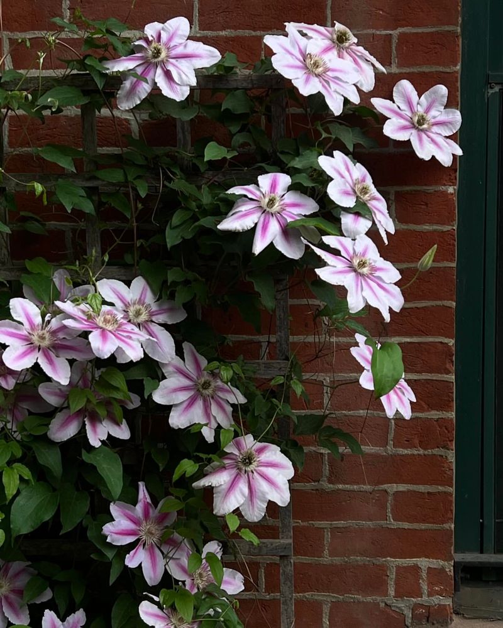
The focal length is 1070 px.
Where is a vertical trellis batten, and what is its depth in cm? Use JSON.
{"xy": [89, 167], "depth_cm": 190.5}
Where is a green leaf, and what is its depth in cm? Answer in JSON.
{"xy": [386, 368], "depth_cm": 172.3}
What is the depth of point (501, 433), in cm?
221.2
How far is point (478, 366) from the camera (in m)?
2.194
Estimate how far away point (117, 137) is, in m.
2.007
